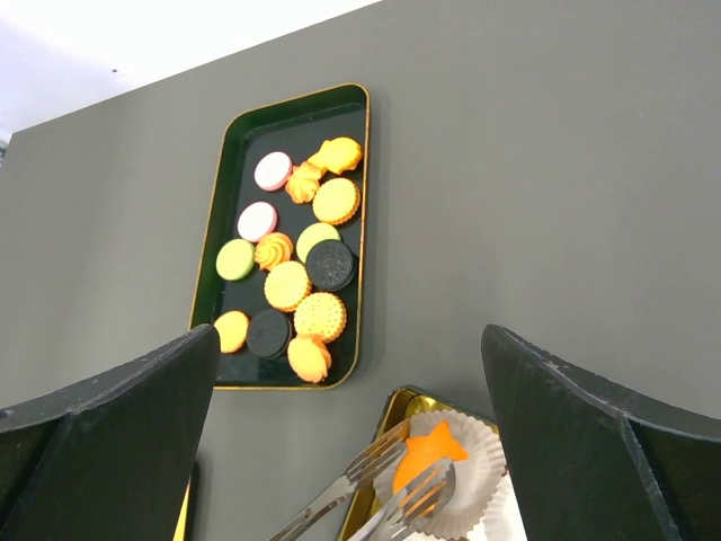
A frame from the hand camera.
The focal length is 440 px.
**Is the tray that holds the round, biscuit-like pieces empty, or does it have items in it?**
It has a number of items in it.

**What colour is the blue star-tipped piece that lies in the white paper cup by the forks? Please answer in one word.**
Orange

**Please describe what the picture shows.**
The picture shows a grey surface with a dark, gold-rimmed tray of small biscuit-like pieces, and below it two metal forks at an orange piece in a white paper cup on another tray, with dark gripper jaws at the edges.

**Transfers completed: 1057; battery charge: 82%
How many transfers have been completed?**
1057 transfers

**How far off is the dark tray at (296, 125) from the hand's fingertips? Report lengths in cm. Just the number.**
40.3

